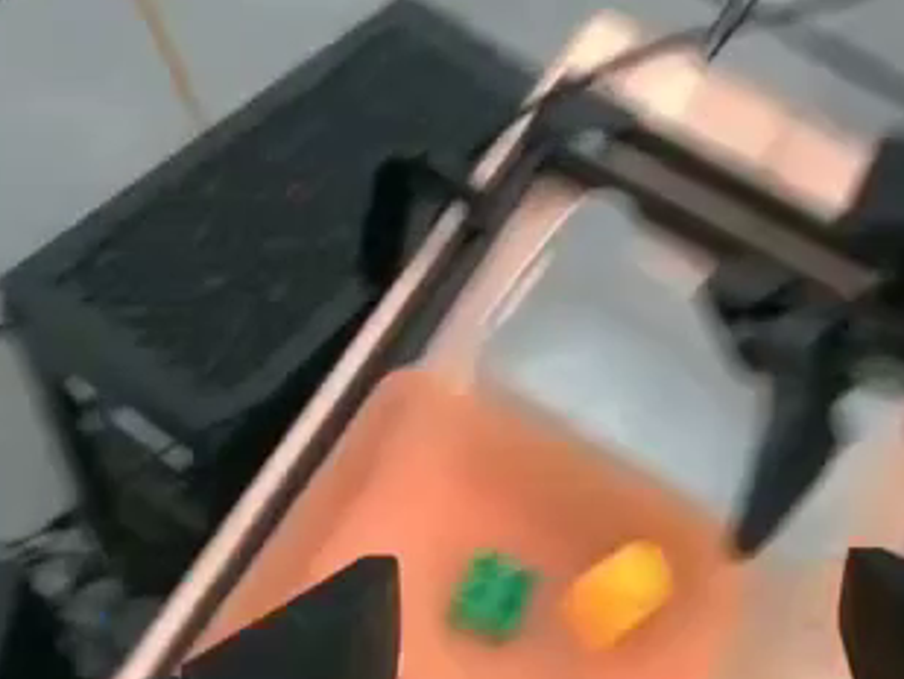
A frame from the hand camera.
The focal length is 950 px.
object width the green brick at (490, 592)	0.034 m.
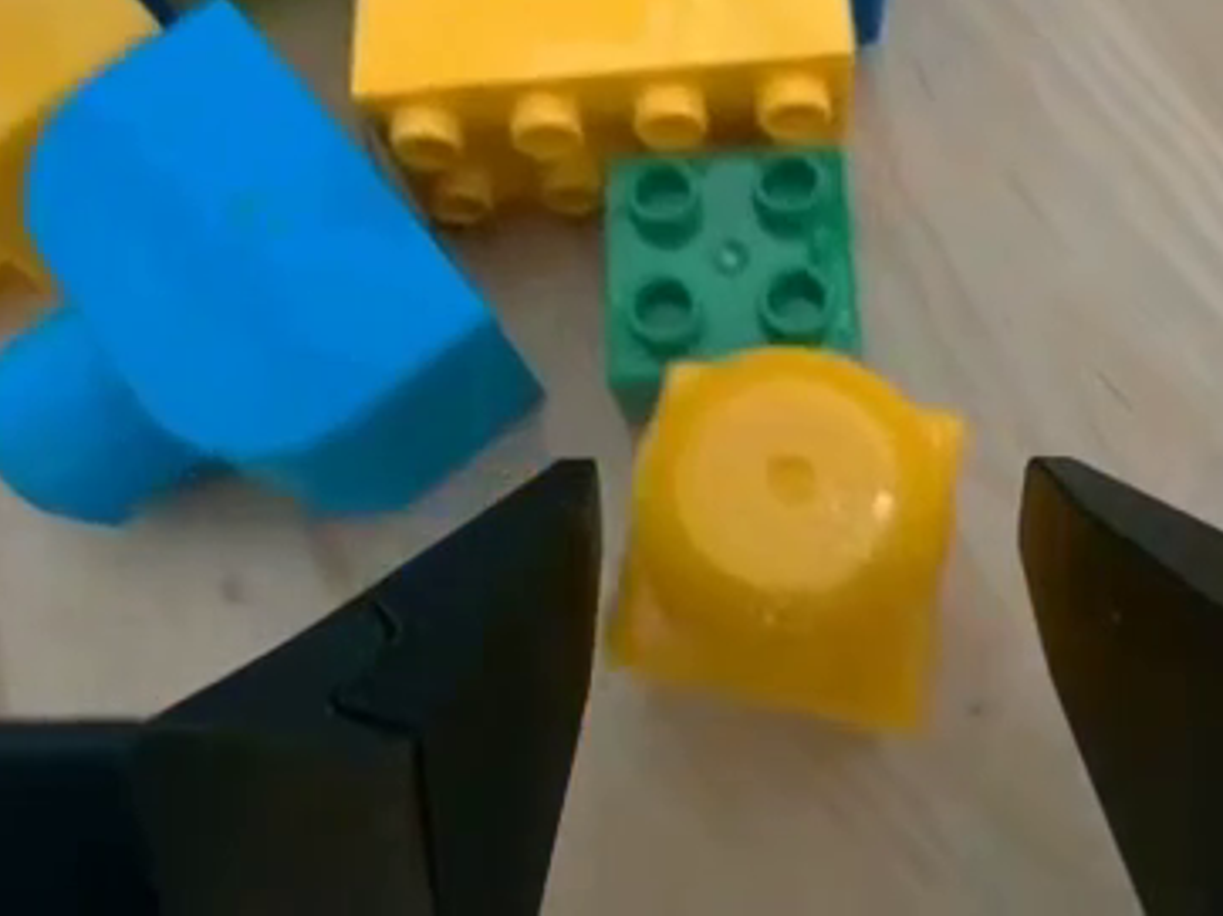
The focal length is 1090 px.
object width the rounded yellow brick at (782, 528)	0.030 m.
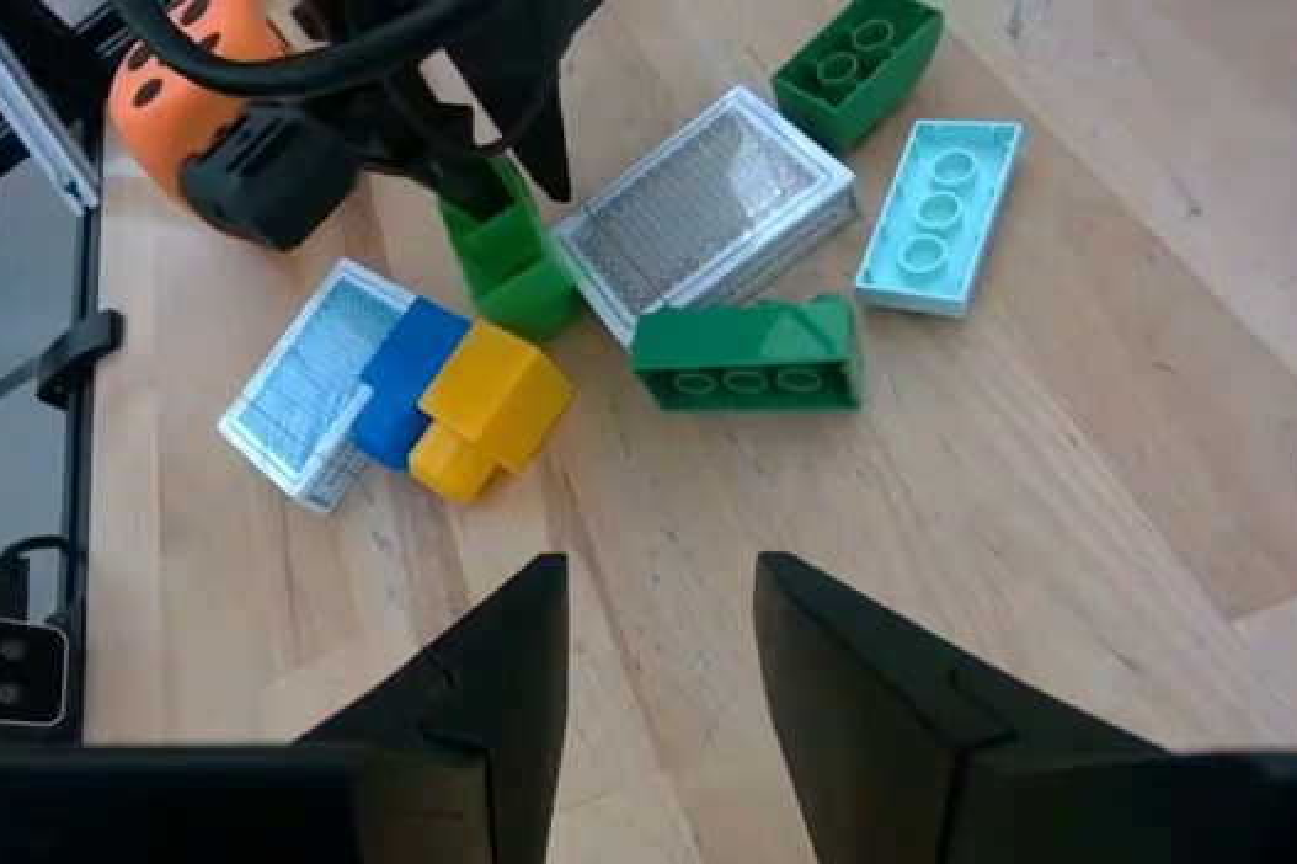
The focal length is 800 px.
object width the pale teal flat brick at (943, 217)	0.033 m.
